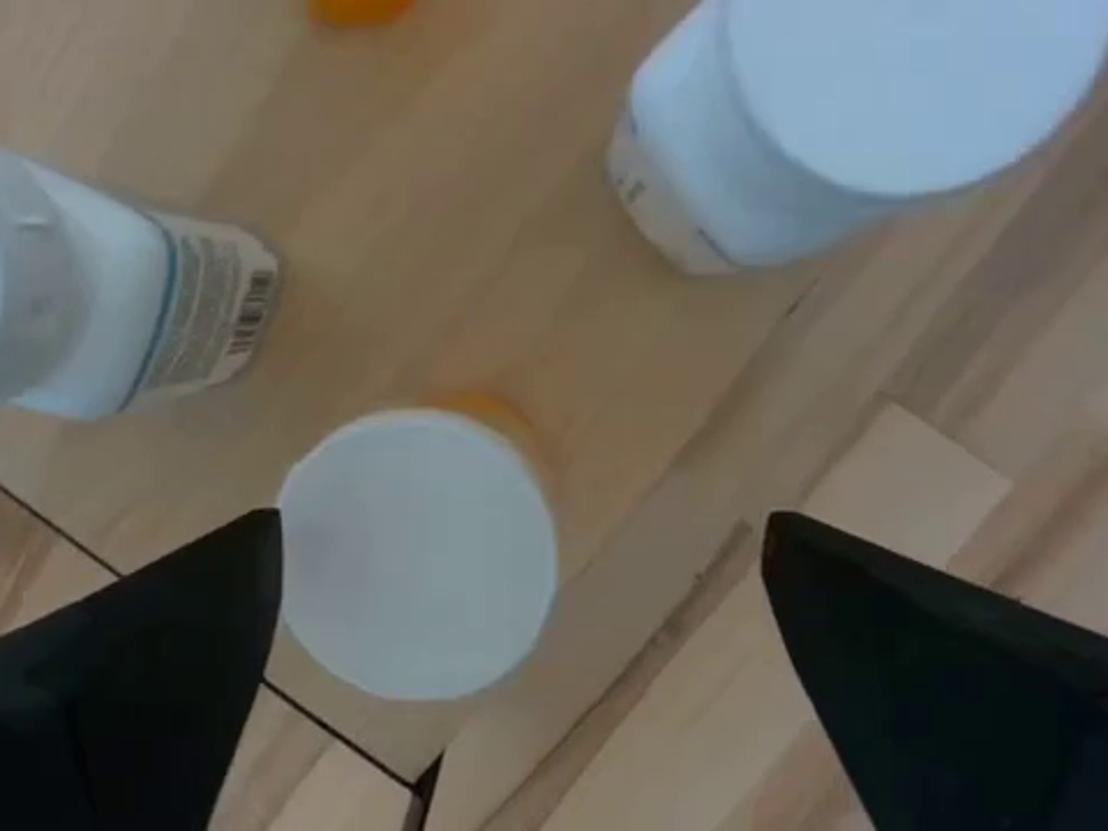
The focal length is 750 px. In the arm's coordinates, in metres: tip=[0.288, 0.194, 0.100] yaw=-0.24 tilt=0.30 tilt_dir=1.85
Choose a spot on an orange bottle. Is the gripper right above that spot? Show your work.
Orange bottle: at (416, 550)
Going straight down, the gripper lands at: (540, 553)
Gap right in the picture ~ -0.017 m
Gap up in the picture ~ 0.001 m
Picture right, in the arm's axes = (cos(yaw), sin(yaw)) = (cos(-0.24), sin(-0.24)) = (0.971, -0.238)
Picture up, in the arm's axes = (-sin(yaw), cos(yaw)) = (0.238, 0.971)
Move = gap right * picture right + gap up * picture up = -0.017 * (0.971, -0.238) + 0.001 * (0.238, 0.971) = (-0.016, 0.005) m
New position = tip + move = (0.288, 0.194) + (-0.016, 0.005) = (0.272, 0.199) m
Length of the move = sqrt((-0.016)**2 + 0.005**2) = 0.017 m
Lined up (within 0.02 m)? 0.017 < 0.02, so yes
